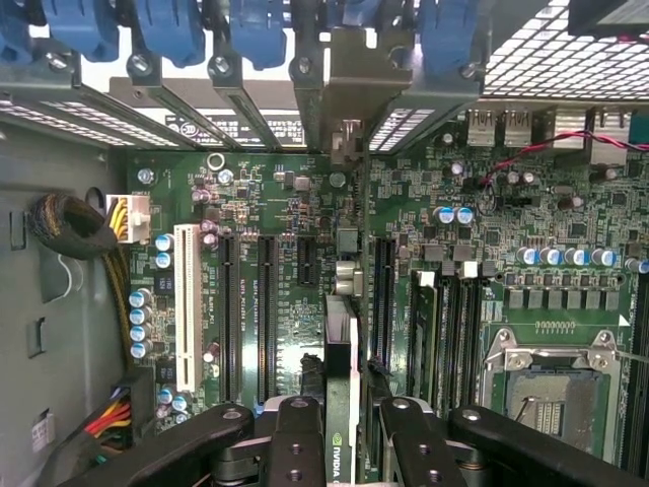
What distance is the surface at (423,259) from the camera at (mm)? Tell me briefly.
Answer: Roughly 212 millimeters from the viewpoint.
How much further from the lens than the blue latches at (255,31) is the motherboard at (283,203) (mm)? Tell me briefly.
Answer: 124 millimeters.
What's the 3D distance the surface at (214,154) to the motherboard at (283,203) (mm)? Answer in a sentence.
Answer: It's about 44 millimeters.
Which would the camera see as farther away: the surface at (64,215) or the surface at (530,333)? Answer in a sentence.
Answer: The surface at (530,333) lies farther out.
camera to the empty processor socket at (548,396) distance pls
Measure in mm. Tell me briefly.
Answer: 218 millimeters or so.
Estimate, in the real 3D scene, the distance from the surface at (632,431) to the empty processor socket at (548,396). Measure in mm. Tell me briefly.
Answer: About 54 millimeters.
